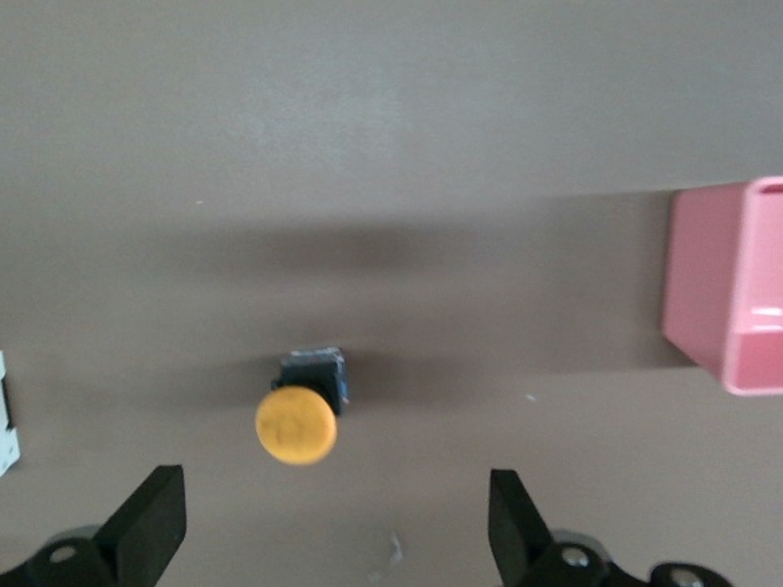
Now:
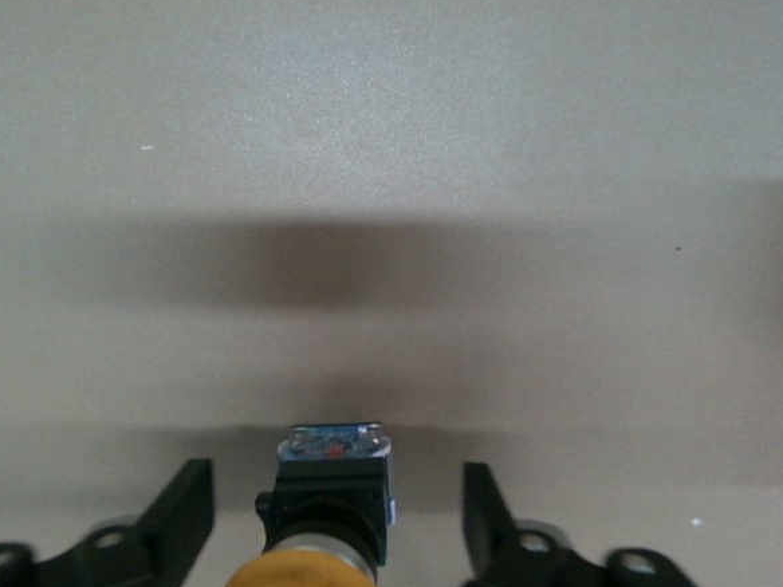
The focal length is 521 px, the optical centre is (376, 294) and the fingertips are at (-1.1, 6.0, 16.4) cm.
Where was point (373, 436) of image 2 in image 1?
[334, 353]
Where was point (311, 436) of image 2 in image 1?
[299, 355]
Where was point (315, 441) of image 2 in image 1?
[301, 357]
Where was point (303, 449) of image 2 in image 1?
[295, 361]
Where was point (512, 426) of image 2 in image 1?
[415, 347]
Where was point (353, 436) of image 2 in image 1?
[323, 354]
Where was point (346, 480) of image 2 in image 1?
[317, 370]
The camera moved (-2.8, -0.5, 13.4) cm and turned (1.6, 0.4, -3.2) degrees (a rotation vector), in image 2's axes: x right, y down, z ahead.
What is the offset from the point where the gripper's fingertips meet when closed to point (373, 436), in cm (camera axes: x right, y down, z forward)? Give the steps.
Same point in image 1: (334, 353)
Lens distortion: small
With the camera's turn undone = (334, 353) rotated by (-1.6, -0.4, 3.2) degrees = (327, 365)
Parallax in y = 365 - 436 = -71 px
Pixels from centre = 365 - 294 = 71 px
Depth = (focal length · move down - pixels from centre · move ahead) / parallax = (521 · (-0.5) - 71 · 13.4) / (-71) = (-260.5 - 951.4) / (-71) = -1211.9 / (-71) = 17.1 cm
Right of the camera = (x - centre x) · depth / focal length = (373 - 376) · 17.1 / 521 = -0.1 cm
Down from the camera = (y - centre y) · depth / focal length = (436 - 294) · 17.1 / 521 = 4.7 cm
From the fingertips = (right, down, depth) - fingertips = (-0.1, 4.7, 17.1) - (-1.1, 6.0, 16.4) = (1.0, -1.3, 0.7) cm
Would closing now pinch that exact spot? maybe
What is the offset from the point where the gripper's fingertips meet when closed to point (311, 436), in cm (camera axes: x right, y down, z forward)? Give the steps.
Same point in image 1: (299, 355)
Lens distortion: small
With the camera's turn undone = (299, 355) rotated by (-1.6, -0.4, 3.2) degrees = (291, 365)
Parallax in y = 365 - 436 = -71 px
Pixels from centre = 365 - 294 = 71 px
Depth = (focal length · move down - pixels from centre · move ahead) / parallax = (521 · (-0.5) - 71 · 13.4) / (-71) = (-260.5 - 951.4) / (-71) = -1211.9 / (-71) = 17.1 cm
Right of the camera = (x - centre x) · depth / focal length = (311 - 376) · 17.1 / 521 = -2.1 cm
Down from the camera = (y - centre y) · depth / focal length = (436 - 294) · 17.1 / 521 = 4.7 cm
From the fingertips = (right, down, depth) - fingertips = (-2.1, 4.7, 17.1) - (-1.1, 6.0, 16.4) = (-1.0, -1.3, 0.7) cm
Would closing now pinch that exact spot? maybe
